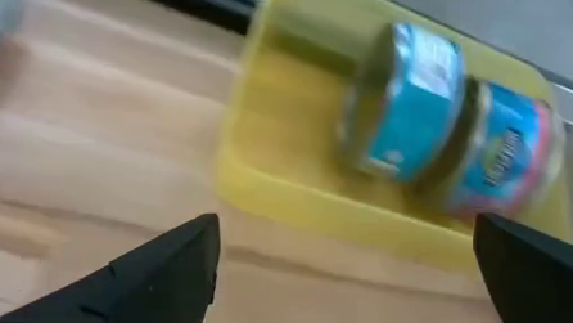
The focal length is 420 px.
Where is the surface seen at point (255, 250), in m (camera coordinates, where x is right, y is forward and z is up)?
(-0.016, 0.220, -0.046)

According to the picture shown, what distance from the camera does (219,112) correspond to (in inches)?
9.58

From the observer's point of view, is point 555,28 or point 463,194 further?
point 555,28

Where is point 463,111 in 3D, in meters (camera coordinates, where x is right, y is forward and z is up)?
(0.088, 0.201, 0.025)

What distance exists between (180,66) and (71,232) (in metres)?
0.108

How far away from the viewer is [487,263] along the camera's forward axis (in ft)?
0.320

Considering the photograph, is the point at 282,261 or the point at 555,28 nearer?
the point at 282,261

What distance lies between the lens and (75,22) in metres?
0.236

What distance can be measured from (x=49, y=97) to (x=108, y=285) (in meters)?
0.180

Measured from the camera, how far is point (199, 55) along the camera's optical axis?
0.832 feet

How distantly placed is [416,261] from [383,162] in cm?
7.8

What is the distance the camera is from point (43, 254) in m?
0.189

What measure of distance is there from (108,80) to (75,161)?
0.049m

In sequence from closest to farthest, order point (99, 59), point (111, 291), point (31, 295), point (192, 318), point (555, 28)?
point (111, 291) < point (192, 318) < point (31, 295) < point (99, 59) < point (555, 28)

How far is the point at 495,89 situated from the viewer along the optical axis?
0.667 feet

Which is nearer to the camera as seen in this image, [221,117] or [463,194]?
[463,194]

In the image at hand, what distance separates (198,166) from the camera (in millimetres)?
227

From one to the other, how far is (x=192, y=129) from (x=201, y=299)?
151 millimetres

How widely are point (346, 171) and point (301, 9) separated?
0.102 metres

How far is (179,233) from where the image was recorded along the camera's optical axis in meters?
0.093

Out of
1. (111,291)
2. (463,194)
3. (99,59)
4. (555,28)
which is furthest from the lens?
(555,28)

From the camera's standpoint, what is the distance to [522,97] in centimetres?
20.8

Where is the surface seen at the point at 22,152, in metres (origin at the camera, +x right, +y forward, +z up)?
(-0.124, 0.202, 0.004)
